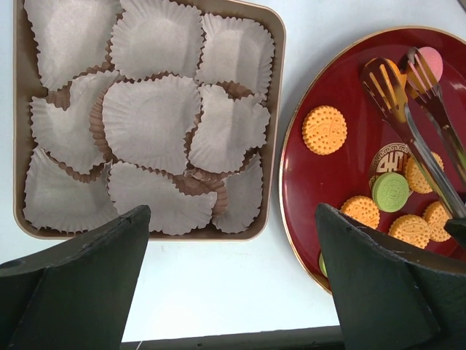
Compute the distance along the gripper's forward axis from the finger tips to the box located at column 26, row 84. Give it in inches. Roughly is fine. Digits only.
4

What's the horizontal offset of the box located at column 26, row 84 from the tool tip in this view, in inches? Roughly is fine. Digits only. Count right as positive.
-6

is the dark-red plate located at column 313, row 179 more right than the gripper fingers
Yes.

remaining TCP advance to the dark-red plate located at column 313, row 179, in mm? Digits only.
106

